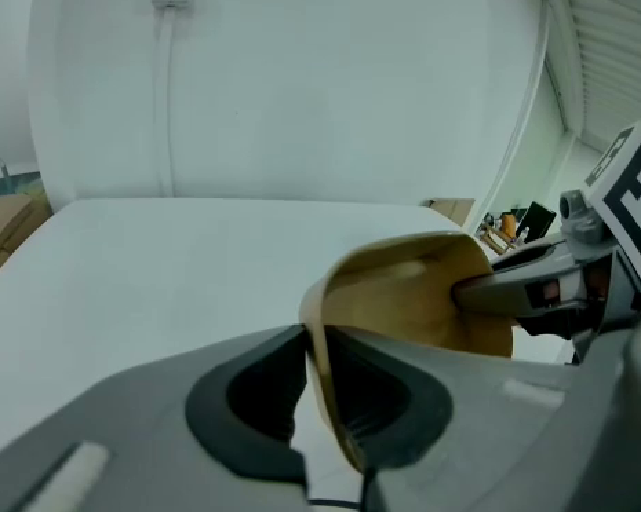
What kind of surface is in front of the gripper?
It is a plain white tabletop set against a white wall.
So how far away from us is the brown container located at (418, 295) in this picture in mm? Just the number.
168
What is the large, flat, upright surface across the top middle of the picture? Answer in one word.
Wall
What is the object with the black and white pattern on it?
It is a white panel with a printed black marker, attached to another gripper.
